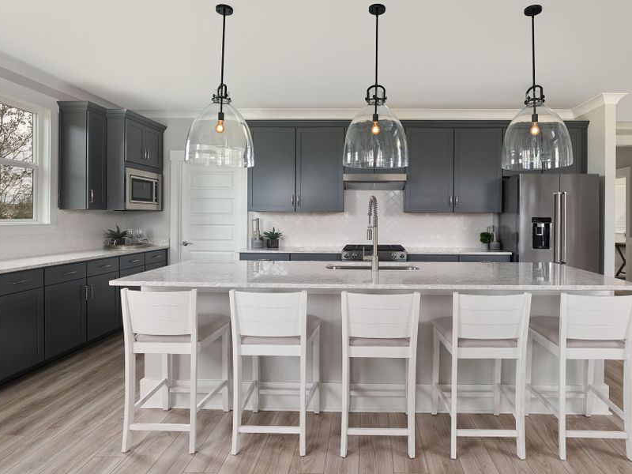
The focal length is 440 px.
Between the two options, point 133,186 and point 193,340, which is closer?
point 193,340

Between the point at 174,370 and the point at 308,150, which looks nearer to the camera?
the point at 174,370

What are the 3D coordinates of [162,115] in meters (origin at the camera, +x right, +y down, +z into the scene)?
(-1.98, -1.56, 5.66)

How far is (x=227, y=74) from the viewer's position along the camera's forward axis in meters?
4.20

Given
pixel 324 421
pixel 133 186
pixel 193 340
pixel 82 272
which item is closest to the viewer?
pixel 193 340

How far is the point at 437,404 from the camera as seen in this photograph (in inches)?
109

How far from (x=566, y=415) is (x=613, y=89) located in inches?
138

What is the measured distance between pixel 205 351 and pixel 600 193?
14.8 ft

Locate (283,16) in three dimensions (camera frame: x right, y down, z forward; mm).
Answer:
(-223, -1502, 2999)

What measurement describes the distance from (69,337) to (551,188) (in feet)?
16.2

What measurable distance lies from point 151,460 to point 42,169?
11.0ft

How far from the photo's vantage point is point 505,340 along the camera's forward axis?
2350 millimetres

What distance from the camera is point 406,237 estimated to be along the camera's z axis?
5.59 meters

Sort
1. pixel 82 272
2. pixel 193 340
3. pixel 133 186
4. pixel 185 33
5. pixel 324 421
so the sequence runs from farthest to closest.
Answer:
pixel 133 186 > pixel 82 272 > pixel 185 33 > pixel 324 421 > pixel 193 340

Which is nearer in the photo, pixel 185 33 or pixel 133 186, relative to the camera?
pixel 185 33

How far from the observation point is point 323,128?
5232mm

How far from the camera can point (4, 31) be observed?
3.29m

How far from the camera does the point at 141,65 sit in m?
3.99

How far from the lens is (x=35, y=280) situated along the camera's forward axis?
3.43 metres

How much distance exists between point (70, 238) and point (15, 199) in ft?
2.41

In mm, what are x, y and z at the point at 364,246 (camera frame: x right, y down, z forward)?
(567, 106, 5171)

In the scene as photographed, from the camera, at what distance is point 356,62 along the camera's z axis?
3.85m

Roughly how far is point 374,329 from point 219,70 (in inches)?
117
